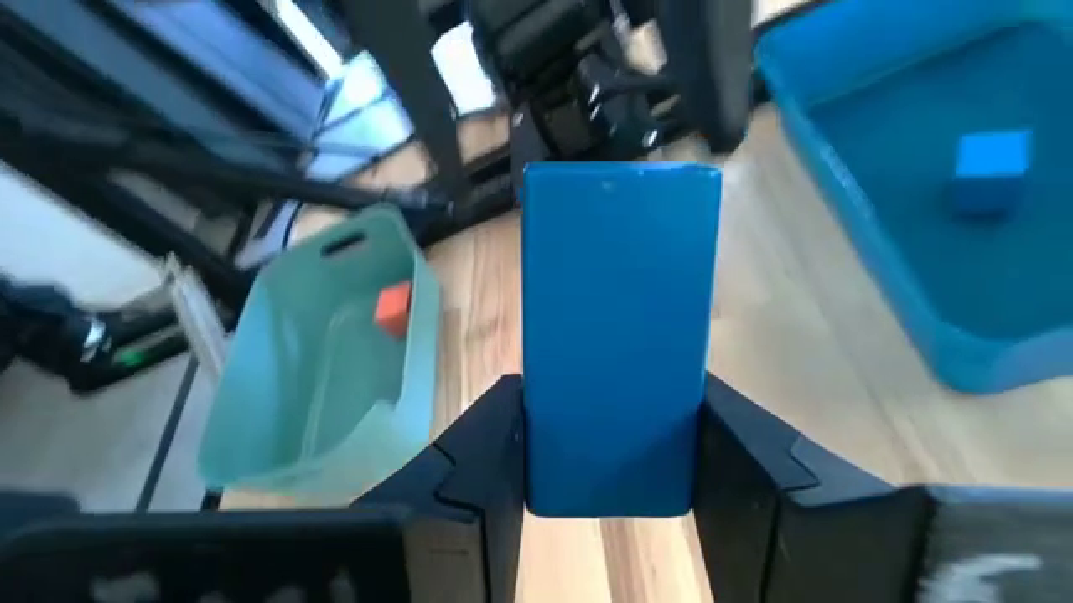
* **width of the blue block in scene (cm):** 2.9
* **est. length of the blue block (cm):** 5.9
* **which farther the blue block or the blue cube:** blue cube
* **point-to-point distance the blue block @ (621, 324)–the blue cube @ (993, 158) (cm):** 30.3
